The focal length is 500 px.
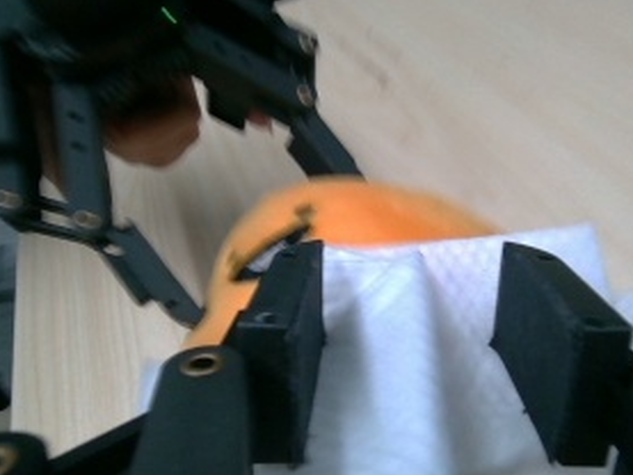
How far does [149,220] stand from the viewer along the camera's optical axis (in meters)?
0.308

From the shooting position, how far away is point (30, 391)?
24.2cm

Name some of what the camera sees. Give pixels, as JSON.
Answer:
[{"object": "white tissue", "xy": [405, 357]}]

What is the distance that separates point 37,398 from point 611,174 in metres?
0.305

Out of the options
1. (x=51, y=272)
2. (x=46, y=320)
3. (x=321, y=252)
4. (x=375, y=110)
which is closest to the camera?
(x=321, y=252)

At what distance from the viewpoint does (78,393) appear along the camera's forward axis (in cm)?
23.6

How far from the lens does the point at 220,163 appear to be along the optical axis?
33.2 cm

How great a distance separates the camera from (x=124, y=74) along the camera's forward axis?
0.559ft

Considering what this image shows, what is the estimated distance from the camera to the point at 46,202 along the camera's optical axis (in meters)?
0.158

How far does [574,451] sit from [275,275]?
0.178 ft

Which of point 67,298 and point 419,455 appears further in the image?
point 67,298

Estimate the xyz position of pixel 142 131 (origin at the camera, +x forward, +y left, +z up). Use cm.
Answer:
(19.0, 6.3, 3.9)

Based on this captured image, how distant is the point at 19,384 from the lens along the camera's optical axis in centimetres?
24.6

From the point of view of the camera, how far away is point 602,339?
0.210ft

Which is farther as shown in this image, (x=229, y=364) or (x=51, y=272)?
(x=51, y=272)

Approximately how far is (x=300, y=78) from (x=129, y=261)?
3.49 inches

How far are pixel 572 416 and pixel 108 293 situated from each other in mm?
253

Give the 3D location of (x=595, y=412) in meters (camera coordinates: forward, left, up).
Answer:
(0.068, -0.040, -0.025)
